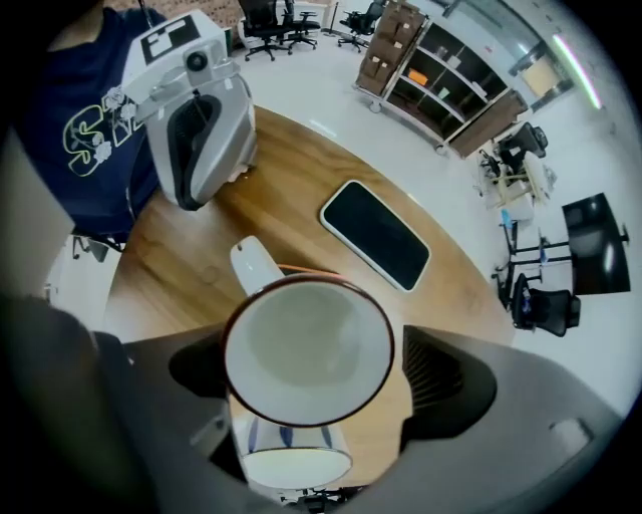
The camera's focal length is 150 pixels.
[request] Which of the spot at (423, 136) or the spot at (255, 193) is the shorter distance from the camera?
1: the spot at (423, 136)
2: the spot at (255, 193)
[reply] 2
[request] how far between the spot at (367, 278) and the spot at (423, 136)
1: 75.7 cm
2: 207.1 cm
3: 125.2 cm
[reply] 2
[request] Where along the depth axis is the spot at (367, 278), counting from the camera?
1: 17.9 cm
2: 30.0 cm
[reply] 1
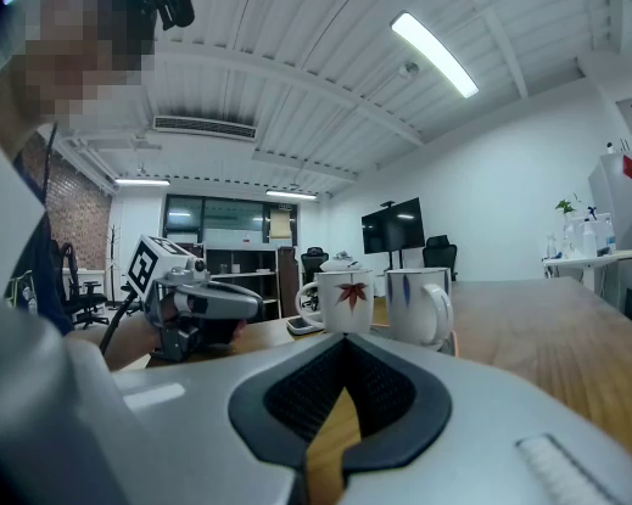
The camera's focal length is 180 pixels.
[request] Which of the spot at (287, 140) or the spot at (474, 114) is the shorter distance from the camera?
1: the spot at (287, 140)
2: the spot at (474, 114)
[reply] 2
[request] how far between the spot at (325, 265) and the spot at (245, 279)
1: 128.4 cm
2: 67.3 cm
[reply] 1
[request] Where along the depth axis is the spot at (325, 265), counting from the camera?
1: 595.2 cm
2: 294.9 cm
[reply] 2
